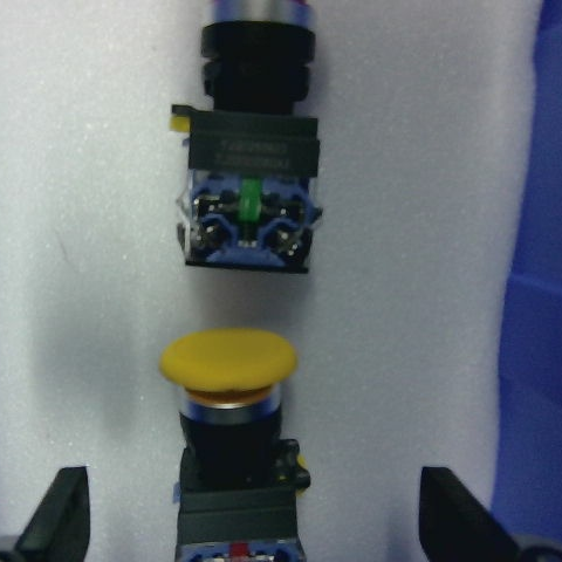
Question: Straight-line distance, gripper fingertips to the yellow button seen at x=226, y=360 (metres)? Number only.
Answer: 0.039

